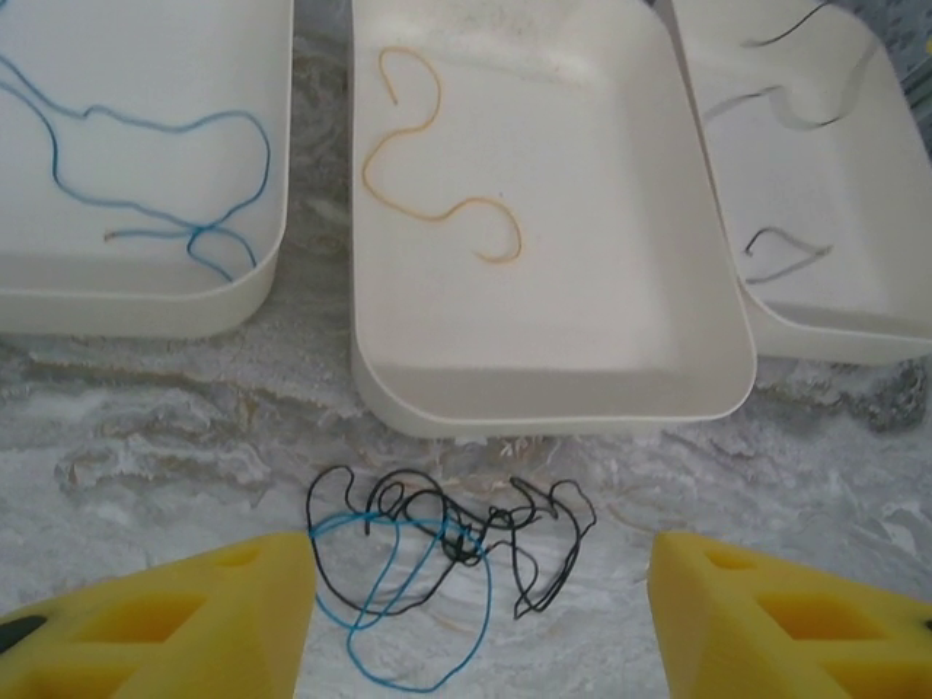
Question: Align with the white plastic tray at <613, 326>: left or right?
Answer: Right

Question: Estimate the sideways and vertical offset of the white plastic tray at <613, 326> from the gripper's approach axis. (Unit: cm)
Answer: Right by 10.0 cm, then down by 9.7 cm

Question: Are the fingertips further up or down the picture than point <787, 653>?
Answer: Up

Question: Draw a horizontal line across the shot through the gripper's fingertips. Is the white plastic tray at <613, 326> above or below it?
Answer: Above

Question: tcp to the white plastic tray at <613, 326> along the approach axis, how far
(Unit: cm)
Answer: ~32.6 cm

